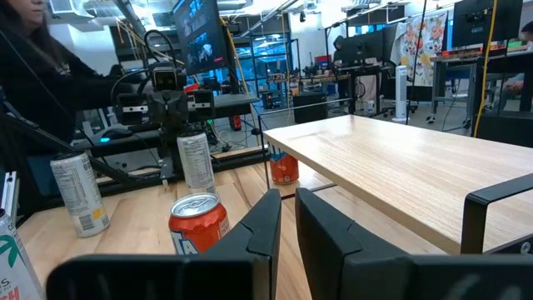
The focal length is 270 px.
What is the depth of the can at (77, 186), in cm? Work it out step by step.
Actual size ~ 15.6 cm
Edge pixels: (67, 154), (93, 234)
Apparent size = sqrt((93 - 67)**2 + (234 - 154)**2) = 84 px
Distance = focal length * actual size / apparent size = 270 * 15.6 / 84 = 50.1 cm
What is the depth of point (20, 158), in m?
0.618
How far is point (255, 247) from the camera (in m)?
0.061
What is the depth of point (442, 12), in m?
4.565
